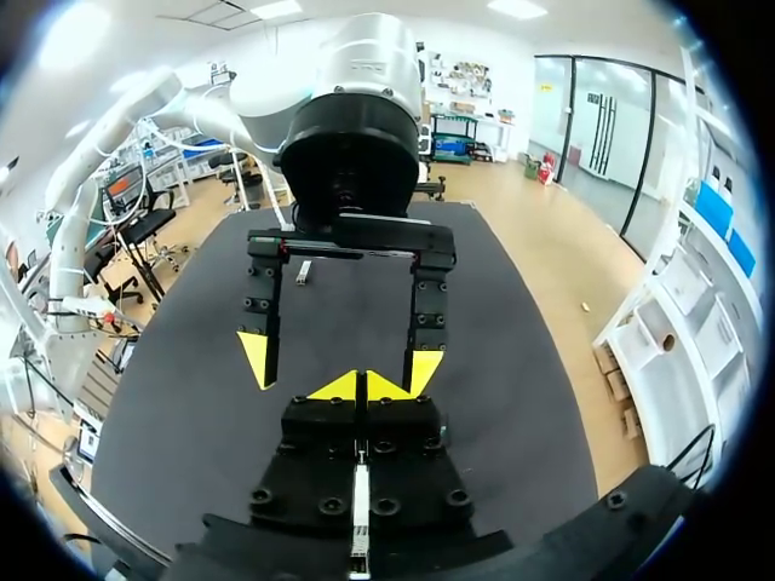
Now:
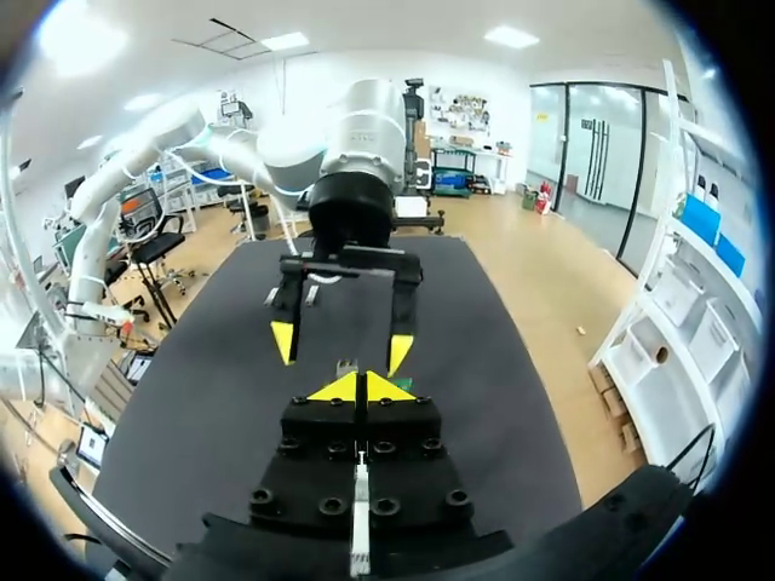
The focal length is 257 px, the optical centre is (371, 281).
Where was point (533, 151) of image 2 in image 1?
[536, 121]
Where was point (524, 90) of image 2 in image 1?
[529, 59]
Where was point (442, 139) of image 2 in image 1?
[442, 105]
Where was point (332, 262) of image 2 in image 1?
[323, 238]
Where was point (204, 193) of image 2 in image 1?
[196, 165]
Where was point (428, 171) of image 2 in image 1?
[427, 136]
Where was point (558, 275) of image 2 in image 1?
[562, 248]
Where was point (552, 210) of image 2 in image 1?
[555, 181]
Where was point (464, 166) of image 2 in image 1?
[465, 132]
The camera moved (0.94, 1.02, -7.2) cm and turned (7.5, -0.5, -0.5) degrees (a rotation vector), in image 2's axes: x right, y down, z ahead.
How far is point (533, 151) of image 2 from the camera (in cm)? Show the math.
In image 1: (536, 121)
Lens distortion: too large to triangulate
Estimated depth ~ 337.5 cm
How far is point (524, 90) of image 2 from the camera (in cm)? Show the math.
In image 1: (529, 59)
Lens distortion: too large to triangulate
Estimated depth ~ 274.9 cm
